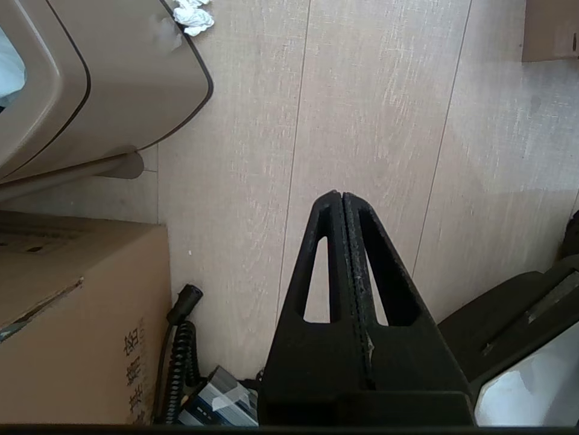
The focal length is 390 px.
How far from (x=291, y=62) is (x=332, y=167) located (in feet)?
0.473

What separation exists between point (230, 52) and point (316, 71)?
12.1 centimetres

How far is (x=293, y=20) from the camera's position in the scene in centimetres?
47.5

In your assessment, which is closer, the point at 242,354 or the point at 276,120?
the point at 276,120

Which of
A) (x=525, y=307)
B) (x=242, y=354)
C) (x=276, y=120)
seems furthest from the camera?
(x=242, y=354)

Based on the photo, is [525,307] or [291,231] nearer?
[525,307]

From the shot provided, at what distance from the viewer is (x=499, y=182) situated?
507 mm

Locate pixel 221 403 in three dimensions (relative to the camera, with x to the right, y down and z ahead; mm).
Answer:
(-121, 331, 693)

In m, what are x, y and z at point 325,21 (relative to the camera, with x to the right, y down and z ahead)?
(0.044, -0.236, 0.471)

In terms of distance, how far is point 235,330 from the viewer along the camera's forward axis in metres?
0.674

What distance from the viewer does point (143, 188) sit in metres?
0.631

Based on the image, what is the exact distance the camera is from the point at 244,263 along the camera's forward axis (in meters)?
0.622

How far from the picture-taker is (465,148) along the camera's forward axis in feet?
1.636

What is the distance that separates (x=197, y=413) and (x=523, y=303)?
570mm

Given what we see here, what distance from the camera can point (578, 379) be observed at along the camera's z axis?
35.6 centimetres

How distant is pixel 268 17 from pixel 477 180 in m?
0.341

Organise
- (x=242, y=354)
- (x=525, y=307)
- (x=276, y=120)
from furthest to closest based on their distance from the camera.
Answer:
1. (x=242, y=354)
2. (x=276, y=120)
3. (x=525, y=307)

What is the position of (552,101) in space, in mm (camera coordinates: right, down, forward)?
(324, -143, 464)

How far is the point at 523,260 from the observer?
0.537 m

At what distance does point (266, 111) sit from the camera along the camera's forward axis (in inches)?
20.68

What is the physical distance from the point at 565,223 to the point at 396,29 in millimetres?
342

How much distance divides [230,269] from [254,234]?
0.077 metres
